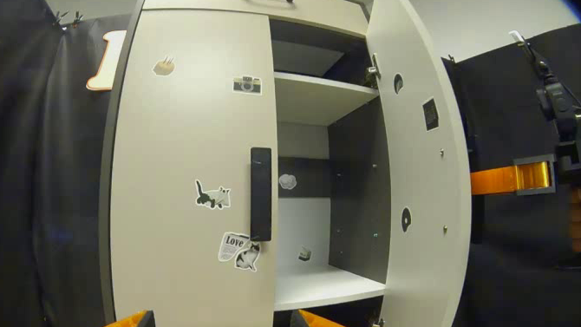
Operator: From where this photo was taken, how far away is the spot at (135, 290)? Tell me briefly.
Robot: Its depth is about 31.3 cm.
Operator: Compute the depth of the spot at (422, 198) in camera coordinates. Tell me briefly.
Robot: 42.2 cm from the camera.
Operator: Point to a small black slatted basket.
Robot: I can't tell, because I don't see any small black slatted basket.
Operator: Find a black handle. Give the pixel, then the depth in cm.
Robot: (261, 193), 37.1 cm
